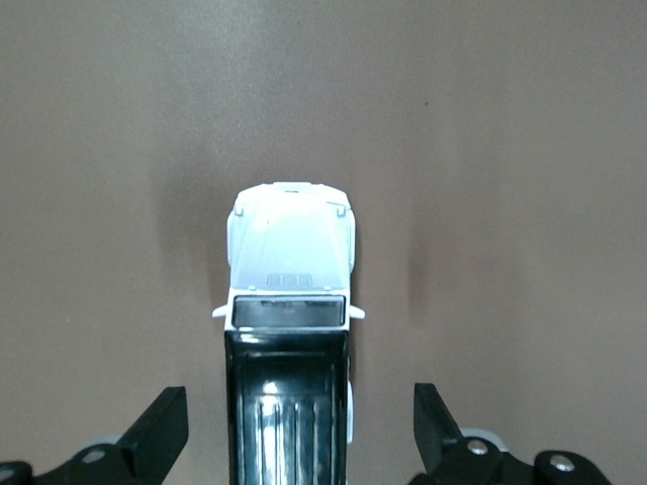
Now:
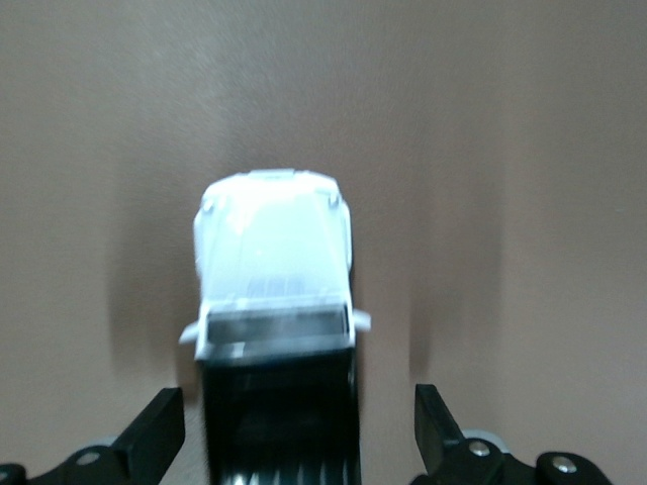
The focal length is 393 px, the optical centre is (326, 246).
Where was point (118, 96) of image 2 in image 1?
out of view
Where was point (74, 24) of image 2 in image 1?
out of view
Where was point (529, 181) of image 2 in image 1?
out of view
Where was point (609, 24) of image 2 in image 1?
out of view
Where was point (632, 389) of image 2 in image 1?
out of view
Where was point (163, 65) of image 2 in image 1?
out of view
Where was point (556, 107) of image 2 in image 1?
out of view
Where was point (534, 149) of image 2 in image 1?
out of view
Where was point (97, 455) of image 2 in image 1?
on the gripper
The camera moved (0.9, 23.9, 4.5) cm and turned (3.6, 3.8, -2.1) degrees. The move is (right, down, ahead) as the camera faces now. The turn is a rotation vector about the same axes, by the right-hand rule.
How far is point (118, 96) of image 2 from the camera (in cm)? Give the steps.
In image 1: out of view, so can't triangulate
Depth by eye ≈ 14.0 cm
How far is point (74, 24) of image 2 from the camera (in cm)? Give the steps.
In image 1: out of view, so can't triangulate
Depth by eye ≈ 13.7 cm
